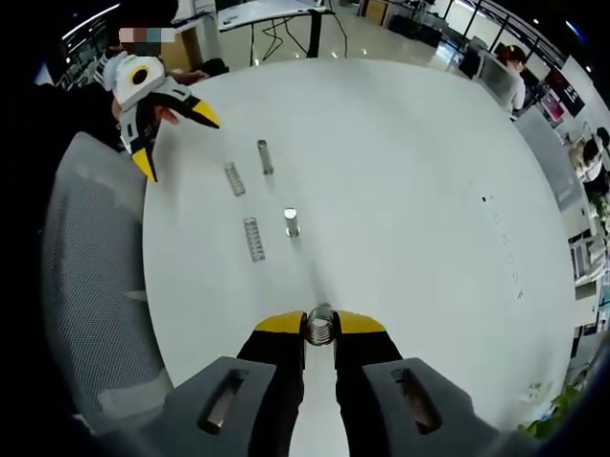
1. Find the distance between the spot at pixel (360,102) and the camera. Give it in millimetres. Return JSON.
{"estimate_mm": 332}
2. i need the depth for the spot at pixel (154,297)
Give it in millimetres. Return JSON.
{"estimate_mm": 213}
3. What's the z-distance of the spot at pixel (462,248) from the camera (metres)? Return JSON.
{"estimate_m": 0.240}
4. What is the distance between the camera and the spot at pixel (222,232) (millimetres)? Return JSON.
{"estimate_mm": 244}
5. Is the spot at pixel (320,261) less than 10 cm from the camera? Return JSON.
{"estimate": false}
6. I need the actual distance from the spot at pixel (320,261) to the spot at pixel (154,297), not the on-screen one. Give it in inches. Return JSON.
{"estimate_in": 9.2}
